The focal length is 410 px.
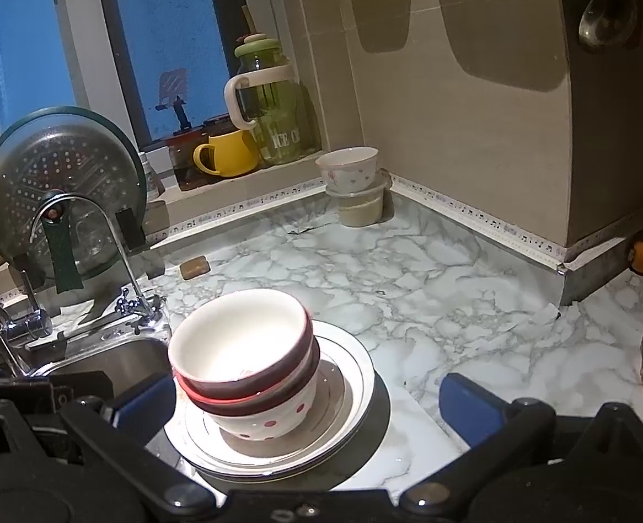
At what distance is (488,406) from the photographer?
0.338ft

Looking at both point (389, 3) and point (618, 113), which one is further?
point (389, 3)

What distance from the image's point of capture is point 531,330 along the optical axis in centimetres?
42.5

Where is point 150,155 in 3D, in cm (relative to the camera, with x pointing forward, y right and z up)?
(74.0, -33.4, 21.1)

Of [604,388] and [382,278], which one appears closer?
[604,388]

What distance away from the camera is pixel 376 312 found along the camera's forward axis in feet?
1.680

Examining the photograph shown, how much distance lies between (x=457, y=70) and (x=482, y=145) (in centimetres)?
10.6

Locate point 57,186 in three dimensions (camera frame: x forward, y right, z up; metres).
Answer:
(0.598, -0.454, 0.135)

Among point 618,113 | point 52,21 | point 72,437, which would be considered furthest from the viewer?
point 52,21

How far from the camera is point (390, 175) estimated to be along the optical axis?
0.763 m

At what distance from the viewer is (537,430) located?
0.073 meters

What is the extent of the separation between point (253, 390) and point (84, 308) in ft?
1.813

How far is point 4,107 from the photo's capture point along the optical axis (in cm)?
63.7

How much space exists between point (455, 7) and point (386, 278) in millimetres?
387

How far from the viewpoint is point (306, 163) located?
78.2cm

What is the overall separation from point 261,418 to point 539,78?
1.405ft

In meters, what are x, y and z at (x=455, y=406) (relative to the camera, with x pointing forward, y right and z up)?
(0.124, 0.044, -0.047)

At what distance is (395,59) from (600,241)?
412 mm

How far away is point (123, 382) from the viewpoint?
24.20 inches

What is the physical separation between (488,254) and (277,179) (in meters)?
0.420

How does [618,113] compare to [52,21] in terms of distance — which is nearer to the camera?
[618,113]

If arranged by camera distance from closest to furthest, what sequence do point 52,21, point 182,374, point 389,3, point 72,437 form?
1. point 72,437
2. point 182,374
3. point 389,3
4. point 52,21

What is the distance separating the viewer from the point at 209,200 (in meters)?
0.736
